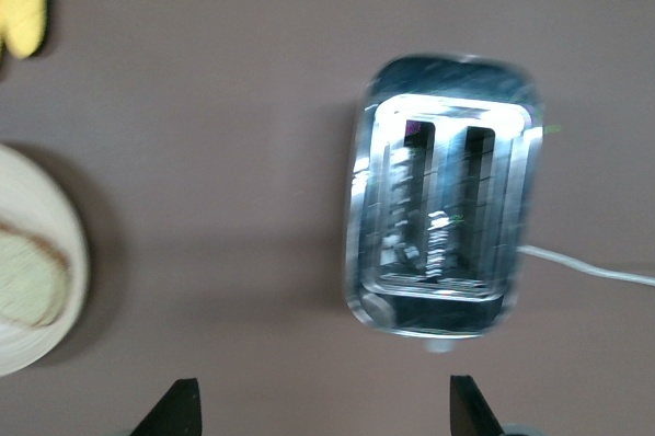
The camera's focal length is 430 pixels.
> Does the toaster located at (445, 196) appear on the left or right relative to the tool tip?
Right
